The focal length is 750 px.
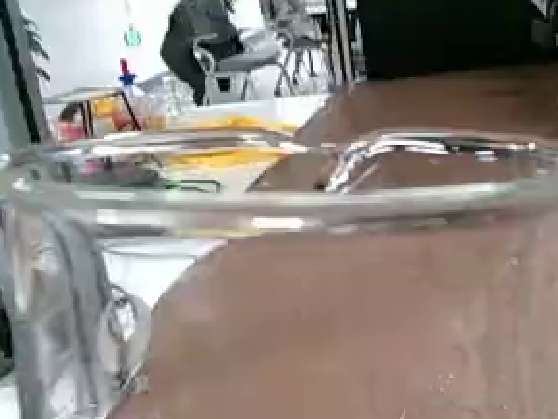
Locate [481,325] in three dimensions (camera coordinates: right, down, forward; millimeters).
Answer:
(36, 21, 131)

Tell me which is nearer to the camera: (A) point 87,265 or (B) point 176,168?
(A) point 87,265

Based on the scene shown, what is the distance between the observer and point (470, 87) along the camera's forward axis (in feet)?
4.509

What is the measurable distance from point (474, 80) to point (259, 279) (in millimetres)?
1416

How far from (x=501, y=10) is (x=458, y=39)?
10.5 cm

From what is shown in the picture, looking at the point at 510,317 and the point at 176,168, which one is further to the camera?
the point at 176,168

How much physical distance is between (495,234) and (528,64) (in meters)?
1.511

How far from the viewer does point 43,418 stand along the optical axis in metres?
0.128

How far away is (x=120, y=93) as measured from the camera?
127.1cm

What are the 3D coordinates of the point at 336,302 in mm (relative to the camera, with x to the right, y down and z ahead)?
(10, 15, 121)

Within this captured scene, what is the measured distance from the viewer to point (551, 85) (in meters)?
1.278

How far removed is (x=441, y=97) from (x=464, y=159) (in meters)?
1.182

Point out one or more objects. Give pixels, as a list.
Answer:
- beaker [294,373]

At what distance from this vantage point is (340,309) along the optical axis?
0.122 m

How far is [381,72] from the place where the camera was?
1.613 m

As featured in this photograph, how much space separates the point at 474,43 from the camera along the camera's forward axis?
154.0 cm

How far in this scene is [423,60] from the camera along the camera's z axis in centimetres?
158.1

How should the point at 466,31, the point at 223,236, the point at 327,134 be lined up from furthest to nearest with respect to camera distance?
1. the point at 466,31
2. the point at 327,134
3. the point at 223,236
